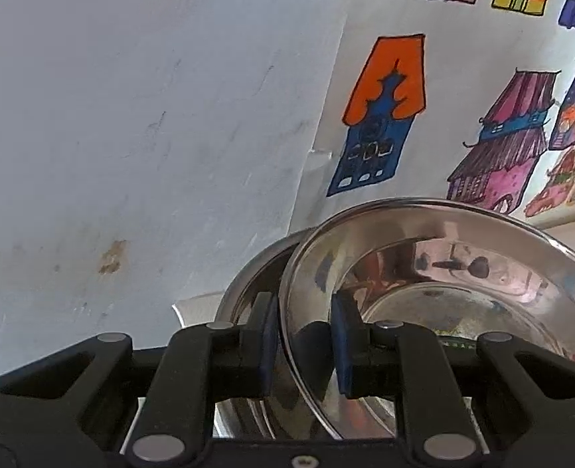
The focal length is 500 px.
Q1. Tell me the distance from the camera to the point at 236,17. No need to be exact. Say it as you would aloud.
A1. sixteen centimetres

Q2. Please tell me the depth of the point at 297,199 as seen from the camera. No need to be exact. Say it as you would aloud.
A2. twenty-three centimetres

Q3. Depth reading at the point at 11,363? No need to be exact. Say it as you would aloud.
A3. twenty-three centimetres

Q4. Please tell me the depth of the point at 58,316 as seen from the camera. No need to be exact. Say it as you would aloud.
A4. twenty-two centimetres

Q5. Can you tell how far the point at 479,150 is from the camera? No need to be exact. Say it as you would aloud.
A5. twenty-six centimetres

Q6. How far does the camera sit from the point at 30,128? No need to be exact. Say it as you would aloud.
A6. sixteen centimetres

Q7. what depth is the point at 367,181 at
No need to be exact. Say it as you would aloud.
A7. twenty-four centimetres

